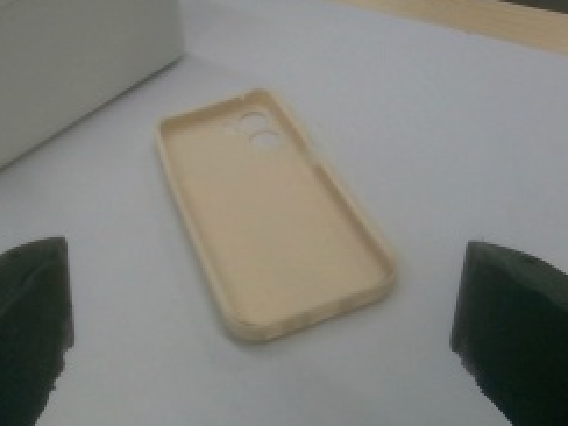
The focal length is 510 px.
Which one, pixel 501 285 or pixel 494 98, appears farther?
pixel 494 98

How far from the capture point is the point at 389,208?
0.266m

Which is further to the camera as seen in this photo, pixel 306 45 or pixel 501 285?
pixel 306 45

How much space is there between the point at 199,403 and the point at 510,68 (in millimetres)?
283

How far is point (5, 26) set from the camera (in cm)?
26.3

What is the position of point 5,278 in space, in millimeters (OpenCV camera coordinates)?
(-44, 10, 74)

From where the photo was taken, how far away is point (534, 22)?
1.382 feet

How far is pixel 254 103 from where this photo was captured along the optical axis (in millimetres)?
333

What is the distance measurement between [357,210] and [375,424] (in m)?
0.103

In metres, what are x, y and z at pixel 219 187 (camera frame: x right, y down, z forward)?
(-0.036, -0.014, 0.282)

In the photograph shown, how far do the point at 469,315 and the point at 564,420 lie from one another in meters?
0.024

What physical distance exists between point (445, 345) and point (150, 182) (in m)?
0.176

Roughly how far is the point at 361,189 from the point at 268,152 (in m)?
0.060

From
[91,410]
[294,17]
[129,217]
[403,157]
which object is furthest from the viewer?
[294,17]

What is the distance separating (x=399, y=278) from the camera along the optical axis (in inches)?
9.28

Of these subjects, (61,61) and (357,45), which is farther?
(357,45)

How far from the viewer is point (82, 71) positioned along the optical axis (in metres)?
0.312

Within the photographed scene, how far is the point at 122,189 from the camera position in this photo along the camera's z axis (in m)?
0.285

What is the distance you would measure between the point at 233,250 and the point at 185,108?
0.426 ft

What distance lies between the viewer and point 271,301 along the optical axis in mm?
229

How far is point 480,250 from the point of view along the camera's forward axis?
0.095 meters

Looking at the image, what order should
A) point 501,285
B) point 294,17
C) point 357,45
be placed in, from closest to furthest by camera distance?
point 501,285, point 357,45, point 294,17

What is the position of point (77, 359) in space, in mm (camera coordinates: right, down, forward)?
(-91, 65, 212)
